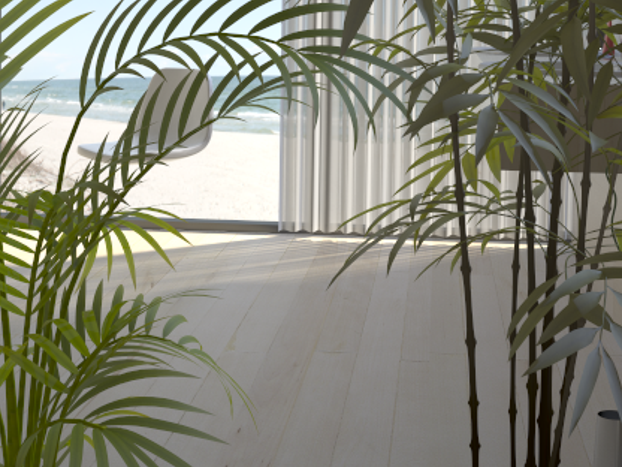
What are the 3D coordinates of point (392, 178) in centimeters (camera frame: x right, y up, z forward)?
(32, 21, 515)

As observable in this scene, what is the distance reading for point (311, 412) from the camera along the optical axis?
307cm

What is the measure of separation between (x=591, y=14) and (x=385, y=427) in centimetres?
169

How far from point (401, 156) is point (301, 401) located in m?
2.19

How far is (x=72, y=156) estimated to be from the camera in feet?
51.1

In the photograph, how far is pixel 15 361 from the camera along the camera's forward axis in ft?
4.90

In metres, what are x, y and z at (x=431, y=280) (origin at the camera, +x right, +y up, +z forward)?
(0.41, -0.15, 4.52)

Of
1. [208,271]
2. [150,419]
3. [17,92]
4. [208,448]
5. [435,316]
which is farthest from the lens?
[17,92]

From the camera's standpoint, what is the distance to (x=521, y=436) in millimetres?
2934

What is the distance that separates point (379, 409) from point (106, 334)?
5.45ft

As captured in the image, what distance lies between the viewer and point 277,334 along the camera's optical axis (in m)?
3.76

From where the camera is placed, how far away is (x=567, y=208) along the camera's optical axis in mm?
5171

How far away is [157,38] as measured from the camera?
1546cm

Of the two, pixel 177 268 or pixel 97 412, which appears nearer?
pixel 97 412

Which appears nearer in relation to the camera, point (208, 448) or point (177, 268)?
point (208, 448)

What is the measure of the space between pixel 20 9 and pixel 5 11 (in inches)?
557

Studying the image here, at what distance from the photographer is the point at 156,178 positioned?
15.7 m

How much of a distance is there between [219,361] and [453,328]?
762mm

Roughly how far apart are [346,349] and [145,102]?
1818mm

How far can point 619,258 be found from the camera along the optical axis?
1422 mm

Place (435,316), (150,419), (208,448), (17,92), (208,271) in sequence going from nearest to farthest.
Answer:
1. (150,419)
2. (208,448)
3. (435,316)
4. (208,271)
5. (17,92)

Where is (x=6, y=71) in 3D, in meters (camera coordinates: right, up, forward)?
(-0.35, 0.19, 1.52)

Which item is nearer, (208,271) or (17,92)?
(208,271)
